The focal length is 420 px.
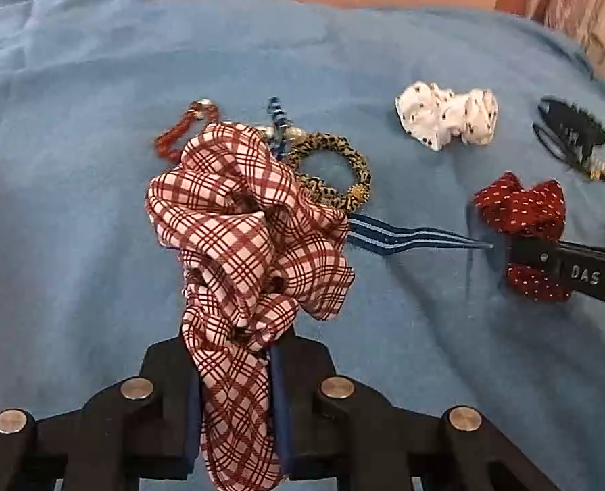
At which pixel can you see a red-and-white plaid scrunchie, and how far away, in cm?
[241,235], 9.7 cm

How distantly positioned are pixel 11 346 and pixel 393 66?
396mm

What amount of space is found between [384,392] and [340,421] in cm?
13.0

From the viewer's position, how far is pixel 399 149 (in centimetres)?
30.7

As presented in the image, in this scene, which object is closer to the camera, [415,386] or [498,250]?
[415,386]

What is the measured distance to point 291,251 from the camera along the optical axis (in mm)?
112

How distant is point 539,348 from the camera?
0.759 ft

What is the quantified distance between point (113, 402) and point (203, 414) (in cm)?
2.4

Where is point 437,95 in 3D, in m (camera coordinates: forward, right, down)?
(0.308, 0.112, -0.117)

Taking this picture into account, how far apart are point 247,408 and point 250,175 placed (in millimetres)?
58

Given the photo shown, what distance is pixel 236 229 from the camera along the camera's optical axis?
9.7 cm

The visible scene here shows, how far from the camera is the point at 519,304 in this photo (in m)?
0.249

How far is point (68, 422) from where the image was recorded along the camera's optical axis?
70 millimetres

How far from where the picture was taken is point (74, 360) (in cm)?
16.5

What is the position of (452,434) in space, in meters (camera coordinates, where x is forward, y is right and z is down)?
(0.070, 0.030, 0.036)

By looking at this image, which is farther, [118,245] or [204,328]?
[118,245]

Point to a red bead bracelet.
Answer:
(180, 130)

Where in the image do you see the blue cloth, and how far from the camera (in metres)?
(38,86), 0.256 metres

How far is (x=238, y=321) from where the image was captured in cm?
9.7

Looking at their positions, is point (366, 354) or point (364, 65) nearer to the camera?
point (366, 354)
